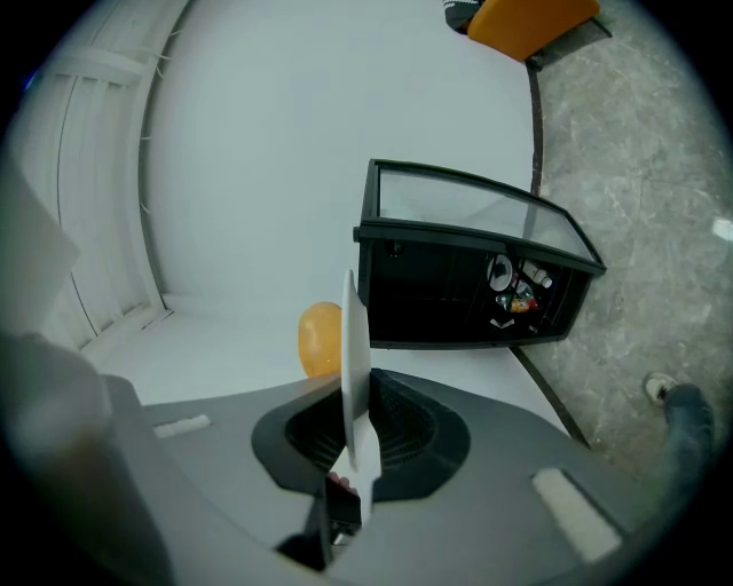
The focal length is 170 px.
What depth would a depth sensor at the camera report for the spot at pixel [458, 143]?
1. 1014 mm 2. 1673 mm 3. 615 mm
3. 615 mm
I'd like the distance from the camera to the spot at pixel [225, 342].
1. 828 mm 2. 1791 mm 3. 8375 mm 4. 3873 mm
1. 828 mm
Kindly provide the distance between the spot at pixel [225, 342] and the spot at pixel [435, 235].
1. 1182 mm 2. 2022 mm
1. 1182 mm
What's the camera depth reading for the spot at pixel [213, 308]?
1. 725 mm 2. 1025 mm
2. 1025 mm
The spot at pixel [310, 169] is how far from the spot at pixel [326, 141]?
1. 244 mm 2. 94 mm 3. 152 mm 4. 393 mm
3. 152 mm
